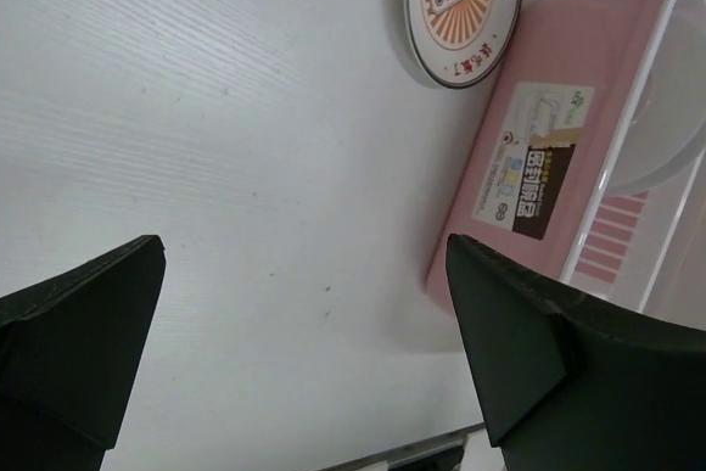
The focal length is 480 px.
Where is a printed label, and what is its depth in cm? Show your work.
Location: (539, 136)
Edges: (507, 230), (556, 86)
Span in pixels = sqrt((556 - 507)**2 + (230 - 86)**2) = 152 px
Actual span ~ 14.7 cm
Distance = focal length * actual span / span in pixels = 480 * 14.7 / 152 = 46.4 cm
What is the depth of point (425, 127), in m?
0.466
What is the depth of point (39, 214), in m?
0.265
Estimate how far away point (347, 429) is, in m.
0.521
